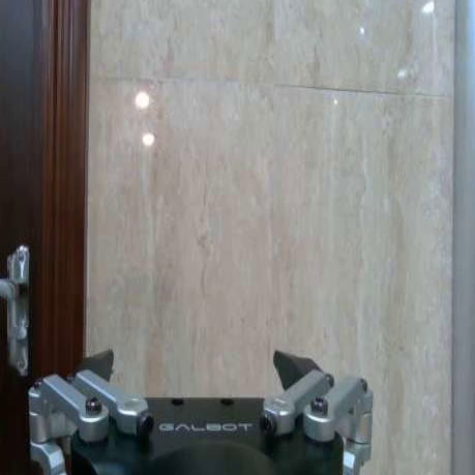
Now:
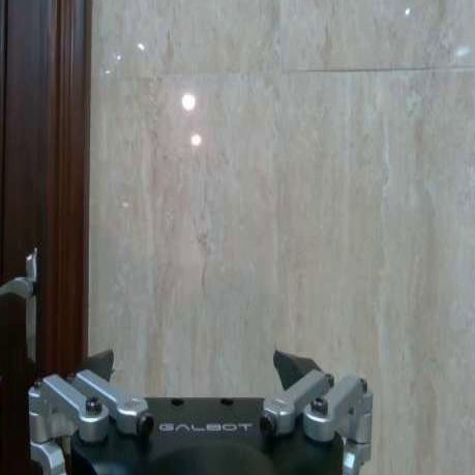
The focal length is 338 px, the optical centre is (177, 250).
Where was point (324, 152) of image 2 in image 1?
[312, 162]
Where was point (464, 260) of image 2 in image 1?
[425, 261]
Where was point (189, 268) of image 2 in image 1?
[189, 269]
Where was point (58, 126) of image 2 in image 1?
[55, 122]
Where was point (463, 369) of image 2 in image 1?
[424, 356]
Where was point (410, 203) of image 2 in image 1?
[384, 211]
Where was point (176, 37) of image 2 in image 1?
[176, 42]
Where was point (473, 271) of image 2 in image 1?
[432, 271]
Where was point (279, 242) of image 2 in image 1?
[273, 245]
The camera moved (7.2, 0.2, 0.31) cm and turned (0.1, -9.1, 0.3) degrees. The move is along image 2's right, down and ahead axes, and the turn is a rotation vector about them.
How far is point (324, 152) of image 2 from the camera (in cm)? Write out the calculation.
Same point in image 1: (312, 162)
Lens distortion: small, but non-square pixels can throw off triangulation
Depth ≈ 43.2 cm
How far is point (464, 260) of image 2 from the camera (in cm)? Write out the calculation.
Same point in image 1: (425, 261)
Lens distortion: small
With the camera's turn undone = (425, 261) rotated by (-0.1, 9.1, -0.3) degrees = (519, 262)
Disparity in x = 519 - 464 = 55 px
Pixels from centre = 519 - 177 = 342 px
Depth = (focal length * move right - pixels from centre * move ahead) / disparity = (338 * 7.2 - 342 * 0.31) / 55 = (2433.6 - 106.02) / 55 = 2327.58 / 55 = 42.3 cm
